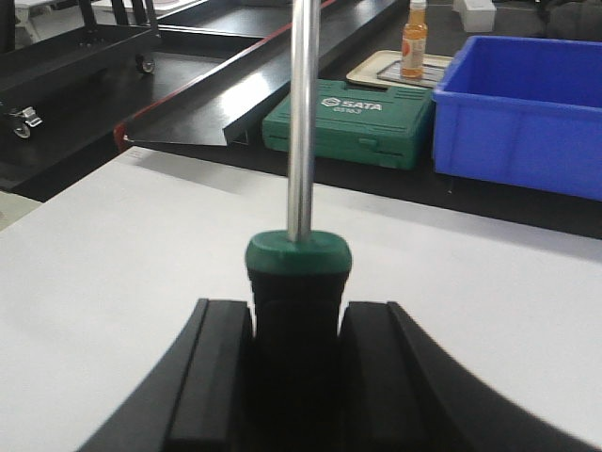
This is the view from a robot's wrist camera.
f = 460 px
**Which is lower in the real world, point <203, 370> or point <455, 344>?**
Point <455, 344>.

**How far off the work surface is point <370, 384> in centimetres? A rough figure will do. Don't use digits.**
Forty-seven centimetres.

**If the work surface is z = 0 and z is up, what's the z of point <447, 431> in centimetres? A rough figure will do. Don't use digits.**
Forty-seven centimetres.

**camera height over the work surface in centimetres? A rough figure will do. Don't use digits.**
Fifty-four centimetres.

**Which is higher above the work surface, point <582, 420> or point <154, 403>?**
Point <154, 403>.

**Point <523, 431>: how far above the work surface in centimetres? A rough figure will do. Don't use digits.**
Forty-seven centimetres.

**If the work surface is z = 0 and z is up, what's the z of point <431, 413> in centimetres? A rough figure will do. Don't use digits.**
Forty-seven centimetres.

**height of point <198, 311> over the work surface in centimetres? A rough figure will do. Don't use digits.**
Forty-six centimetres.

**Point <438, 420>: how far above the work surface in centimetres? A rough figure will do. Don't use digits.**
Forty-seven centimetres.

